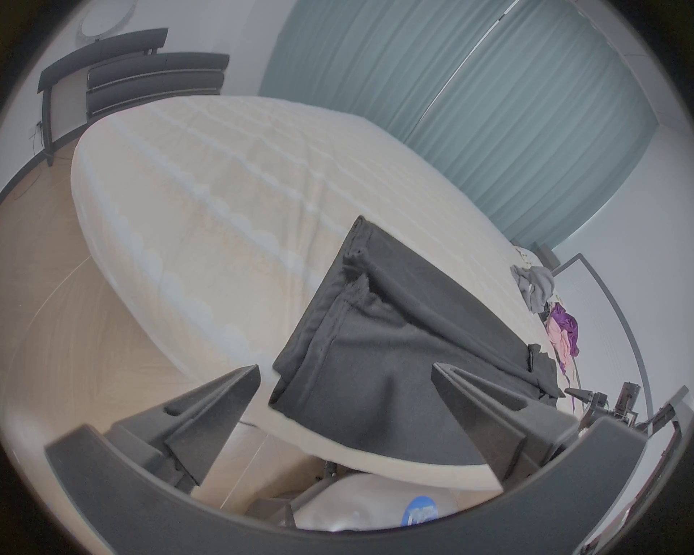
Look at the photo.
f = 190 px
which one closer to camera, the spot at (340, 311) or the spot at (358, 216)?

The spot at (340, 311)

Q: distance between the spot at (184, 337) and the spot at (340, 311) in cm?

10.5 centimetres

Please tell me whether the spot at (184, 337) or the spot at (203, 234) is farther from the camera.

The spot at (203, 234)

I need to know which of the spot at (501, 293) and the spot at (264, 355) is farther from the camera.

The spot at (501, 293)

Looking at this photo, what's the depth of the spot at (487, 305) in cm?

28.6 centimetres

If I drew a straight line from the spot at (358, 216) to the spot at (487, 305), how long would it be in cm?

27.6 centimetres

